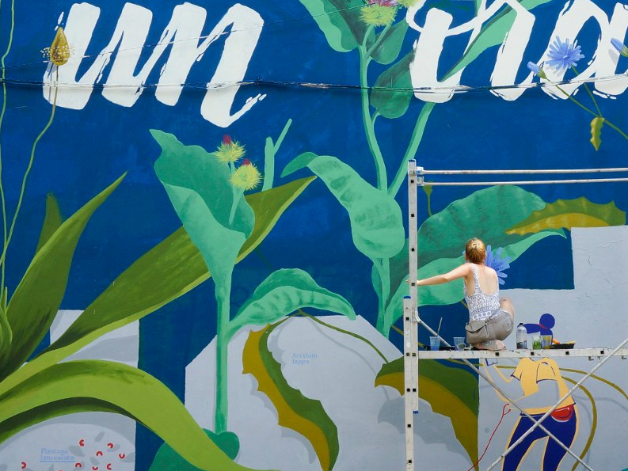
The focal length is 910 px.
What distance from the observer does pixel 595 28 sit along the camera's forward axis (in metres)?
10.2

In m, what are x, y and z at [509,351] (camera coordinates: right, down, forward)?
(1.85, 1.09, 8.56)

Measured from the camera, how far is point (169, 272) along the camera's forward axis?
32.9ft

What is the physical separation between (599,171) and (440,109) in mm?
1875

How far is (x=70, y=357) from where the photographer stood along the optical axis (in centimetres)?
999

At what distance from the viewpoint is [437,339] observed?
916cm

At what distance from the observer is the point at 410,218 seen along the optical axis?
9048mm

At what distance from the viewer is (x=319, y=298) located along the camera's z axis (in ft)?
32.6

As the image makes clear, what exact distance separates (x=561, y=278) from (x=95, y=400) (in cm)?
524

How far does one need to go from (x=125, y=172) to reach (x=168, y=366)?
221 cm

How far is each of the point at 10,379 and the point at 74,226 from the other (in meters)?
1.80

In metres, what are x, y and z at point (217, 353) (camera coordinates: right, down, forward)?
(-1.05, 1.28, 9.91)

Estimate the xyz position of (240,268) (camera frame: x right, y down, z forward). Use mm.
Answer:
(-808, 365, 10030)

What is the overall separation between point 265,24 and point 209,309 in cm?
330

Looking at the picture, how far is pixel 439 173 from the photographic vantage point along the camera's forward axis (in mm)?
9547

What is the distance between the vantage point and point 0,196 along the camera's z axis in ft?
33.5

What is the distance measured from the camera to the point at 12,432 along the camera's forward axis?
32.6 ft

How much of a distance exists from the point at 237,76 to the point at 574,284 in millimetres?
4422
